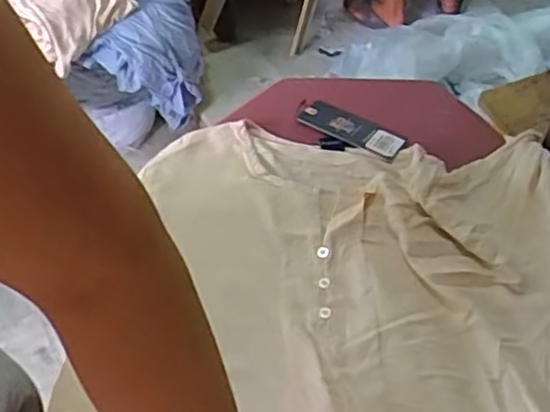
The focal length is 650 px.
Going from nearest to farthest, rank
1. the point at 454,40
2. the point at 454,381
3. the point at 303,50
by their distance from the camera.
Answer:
the point at 454,381, the point at 454,40, the point at 303,50

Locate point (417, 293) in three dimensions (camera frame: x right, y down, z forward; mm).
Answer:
(125, 77, 574)

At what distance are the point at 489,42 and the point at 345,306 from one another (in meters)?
1.13

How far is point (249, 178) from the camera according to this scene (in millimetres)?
679

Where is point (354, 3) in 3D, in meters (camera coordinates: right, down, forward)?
(0.264, -0.676, 2.165)

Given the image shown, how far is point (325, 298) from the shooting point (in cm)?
57.6

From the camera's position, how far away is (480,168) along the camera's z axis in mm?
664

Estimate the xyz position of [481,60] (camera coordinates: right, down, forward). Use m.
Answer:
(0.492, -0.346, 1.537)

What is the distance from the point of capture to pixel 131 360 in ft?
1.07

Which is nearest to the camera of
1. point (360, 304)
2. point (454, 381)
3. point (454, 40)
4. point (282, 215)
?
point (454, 381)

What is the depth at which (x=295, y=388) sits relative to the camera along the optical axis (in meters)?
0.52

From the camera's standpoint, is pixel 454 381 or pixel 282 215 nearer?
pixel 454 381

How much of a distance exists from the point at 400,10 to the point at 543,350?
1.93 metres

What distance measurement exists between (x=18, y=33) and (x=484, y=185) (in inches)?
19.79

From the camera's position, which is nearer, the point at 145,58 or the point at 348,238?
the point at 348,238

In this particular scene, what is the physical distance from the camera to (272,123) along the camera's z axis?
728 mm

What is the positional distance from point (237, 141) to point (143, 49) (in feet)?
3.16

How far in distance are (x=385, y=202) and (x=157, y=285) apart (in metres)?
0.35

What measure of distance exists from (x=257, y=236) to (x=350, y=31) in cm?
161.1

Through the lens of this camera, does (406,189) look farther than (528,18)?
No

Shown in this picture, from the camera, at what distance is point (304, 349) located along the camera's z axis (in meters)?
0.55

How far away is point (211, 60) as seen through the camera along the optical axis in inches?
78.11

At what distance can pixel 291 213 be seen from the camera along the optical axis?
2.119 ft
